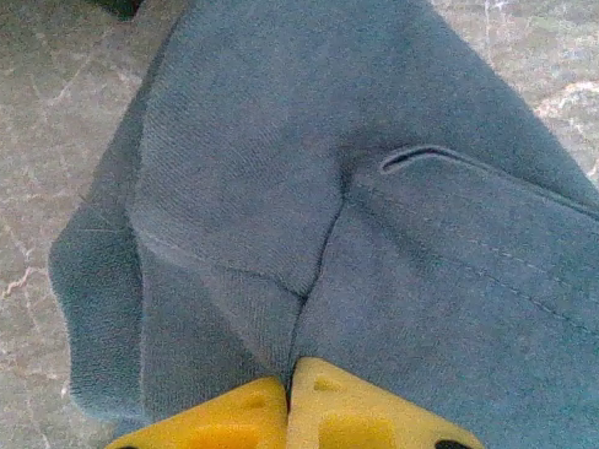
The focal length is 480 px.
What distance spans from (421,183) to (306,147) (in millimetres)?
27

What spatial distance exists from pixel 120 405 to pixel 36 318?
0.032m

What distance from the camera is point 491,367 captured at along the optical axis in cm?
11.9

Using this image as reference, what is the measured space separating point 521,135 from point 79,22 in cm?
10.1

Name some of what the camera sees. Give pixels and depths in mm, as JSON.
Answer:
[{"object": "blue t-shirt", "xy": [411, 233], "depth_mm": 111}]

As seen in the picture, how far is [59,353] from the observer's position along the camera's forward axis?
0.126 metres

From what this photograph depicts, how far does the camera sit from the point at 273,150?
0.344ft

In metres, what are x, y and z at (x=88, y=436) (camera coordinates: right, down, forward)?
(-0.058, 0.059, 0.133)

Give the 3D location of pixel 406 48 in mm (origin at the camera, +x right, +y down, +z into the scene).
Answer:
(23, -37, 102)

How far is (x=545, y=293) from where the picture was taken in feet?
0.380

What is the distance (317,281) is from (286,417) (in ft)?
0.138

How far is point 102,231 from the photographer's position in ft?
0.368

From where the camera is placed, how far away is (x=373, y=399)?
0.254ft

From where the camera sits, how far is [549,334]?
0.118 meters

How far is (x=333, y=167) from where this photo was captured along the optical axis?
107 mm
